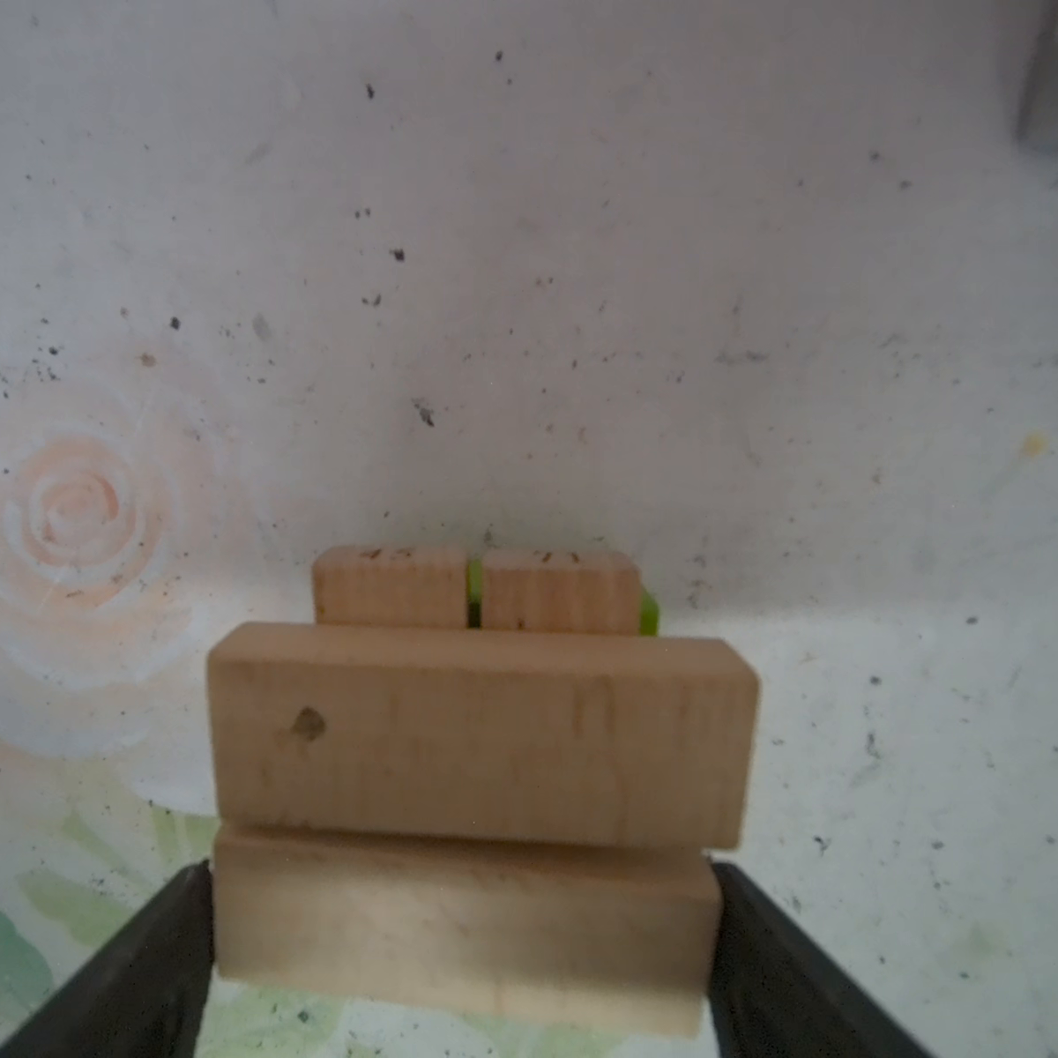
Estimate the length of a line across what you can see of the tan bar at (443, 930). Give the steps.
True span ≈ 7.3 cm
Edges: (214, 919), (714, 944)
Span in pixels = √((714 - 214)² + (944 - 919)²) = 501 px
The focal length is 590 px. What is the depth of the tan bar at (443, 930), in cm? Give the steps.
Distance from the camera = focal length · true span / span in pixels = 590 · 7.3 / 501 = 8.6 cm
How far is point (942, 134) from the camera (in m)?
0.114
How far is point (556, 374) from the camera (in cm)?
12.8
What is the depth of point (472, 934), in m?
0.087
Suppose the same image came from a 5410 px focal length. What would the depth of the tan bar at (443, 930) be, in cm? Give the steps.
Distance from the camera = focal length · true span / span in pixels = 5410 · 7.3 / 501 = 78.8 cm
